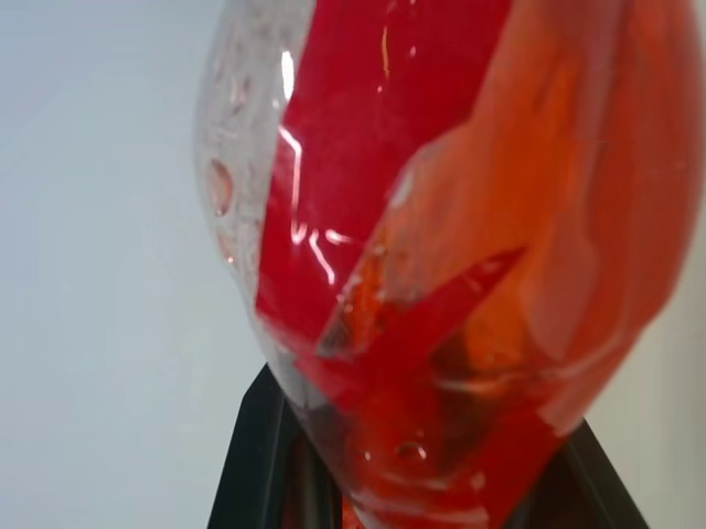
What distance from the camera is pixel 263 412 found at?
66mm

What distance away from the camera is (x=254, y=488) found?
5.9cm

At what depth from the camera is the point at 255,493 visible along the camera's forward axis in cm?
5.9

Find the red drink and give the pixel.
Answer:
(440,222)

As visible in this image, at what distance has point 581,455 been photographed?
6.7cm

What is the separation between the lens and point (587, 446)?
0.228ft

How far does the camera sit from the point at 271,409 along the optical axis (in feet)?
0.22

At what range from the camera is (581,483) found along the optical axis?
0.207 ft
